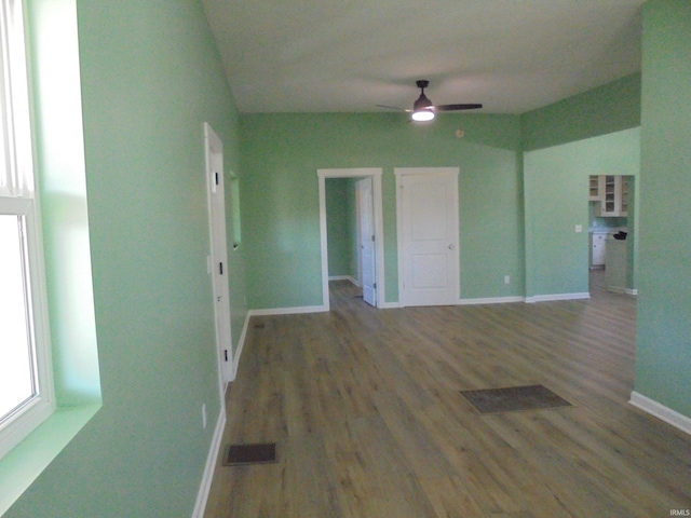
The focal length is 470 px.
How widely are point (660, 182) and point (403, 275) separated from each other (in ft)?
14.1

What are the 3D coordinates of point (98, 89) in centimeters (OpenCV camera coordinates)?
(-60, -41, 115)

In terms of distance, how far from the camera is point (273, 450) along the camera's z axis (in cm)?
285

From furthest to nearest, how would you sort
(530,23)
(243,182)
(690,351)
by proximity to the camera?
(243,182) > (530,23) > (690,351)

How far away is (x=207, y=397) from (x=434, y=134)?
5.54 m

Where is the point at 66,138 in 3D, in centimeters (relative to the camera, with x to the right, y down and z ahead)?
(-61, -26, 104)

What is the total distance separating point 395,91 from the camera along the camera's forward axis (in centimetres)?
566

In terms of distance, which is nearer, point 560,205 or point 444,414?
point 444,414

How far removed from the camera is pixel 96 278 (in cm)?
110

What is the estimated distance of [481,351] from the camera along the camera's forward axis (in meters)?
4.86

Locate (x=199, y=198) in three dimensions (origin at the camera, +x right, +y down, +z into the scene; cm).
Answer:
(-86, -36, 279)

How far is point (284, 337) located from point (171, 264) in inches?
150

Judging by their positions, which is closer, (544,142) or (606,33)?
(606,33)

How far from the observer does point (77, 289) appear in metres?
1.06

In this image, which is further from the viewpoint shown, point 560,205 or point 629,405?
point 560,205

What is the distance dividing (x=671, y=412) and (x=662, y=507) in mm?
1110

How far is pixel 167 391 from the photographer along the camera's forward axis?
5.74 ft

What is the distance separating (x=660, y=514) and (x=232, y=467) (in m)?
2.12

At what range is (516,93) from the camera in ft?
19.5

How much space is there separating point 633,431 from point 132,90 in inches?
130

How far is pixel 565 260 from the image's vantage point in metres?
7.45

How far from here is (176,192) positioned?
2113 millimetres

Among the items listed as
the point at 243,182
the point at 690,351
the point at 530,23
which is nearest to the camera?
the point at 690,351
